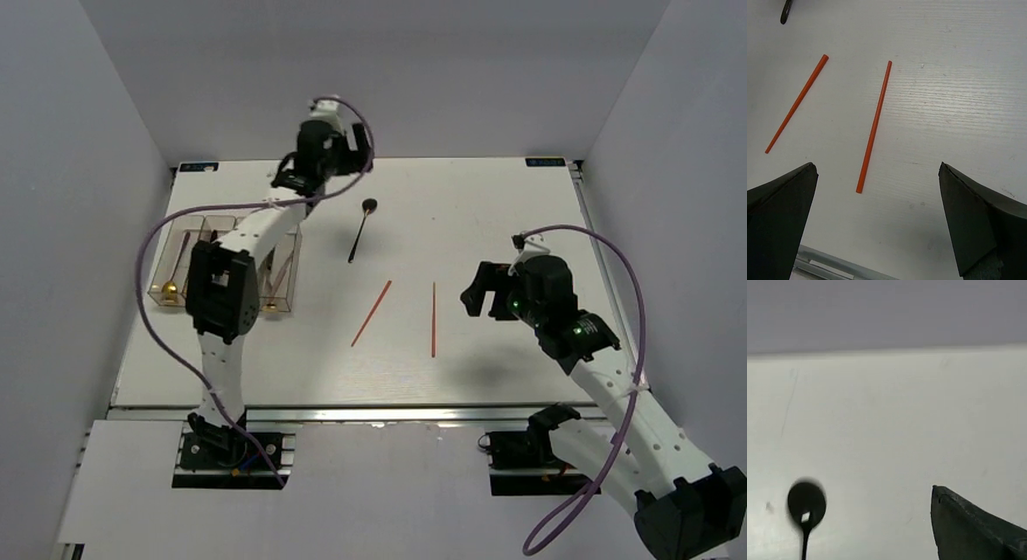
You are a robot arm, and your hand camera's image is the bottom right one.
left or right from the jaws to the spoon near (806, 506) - Left
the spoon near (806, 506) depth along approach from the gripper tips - 9 cm
